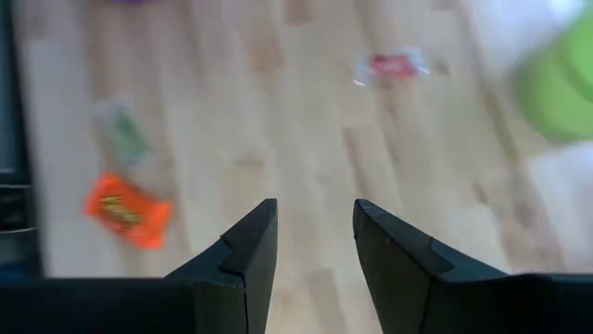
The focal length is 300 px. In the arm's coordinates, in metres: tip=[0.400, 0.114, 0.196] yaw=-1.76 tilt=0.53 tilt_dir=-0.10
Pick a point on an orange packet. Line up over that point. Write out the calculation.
Orange packet: pixel (132, 214)
Where the gripper would land: (316, 218)
Error right in the image ≈ -0.173 m
Error up in the image ≈ 0.001 m
Image right, in the arm's axes = (cos(yaw), sin(yaw)) = (cos(-1.76), sin(-1.76)) = (-0.188, -0.982)
Image up, in the arm's axes = (-sin(yaw), cos(yaw)) = (0.982, -0.188)
Move = error right × image right + error up × image up = -0.173 × (-0.188, -0.982) + 0.001 × (0.982, -0.188) = (0.034, 0.170) m
Goal = tip + move = (0.400, 0.114) + (0.034, 0.170) = (0.434, 0.284) m
Distance to move = √(0.034² + 0.170²) = 0.173 m
Already lined up (within 0.02 m)? 0.173 ≥ 0.02, so no
